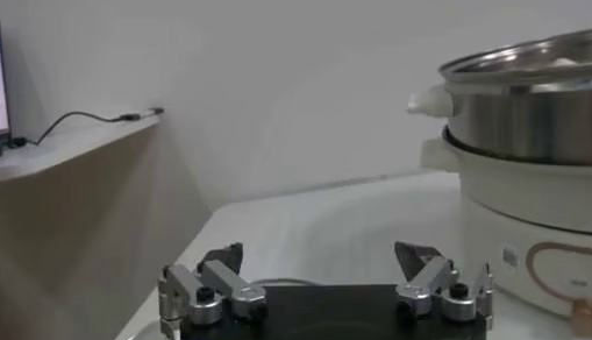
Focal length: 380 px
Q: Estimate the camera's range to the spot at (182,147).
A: 31.1 inches
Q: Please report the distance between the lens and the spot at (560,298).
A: 12.3 inches
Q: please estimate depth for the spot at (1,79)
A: 29.1 inches
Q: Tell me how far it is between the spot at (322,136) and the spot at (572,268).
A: 19.6 inches
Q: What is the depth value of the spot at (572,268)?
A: 11.8 inches
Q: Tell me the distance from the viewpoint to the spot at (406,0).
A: 25.5 inches
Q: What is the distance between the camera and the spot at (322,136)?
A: 29.3 inches
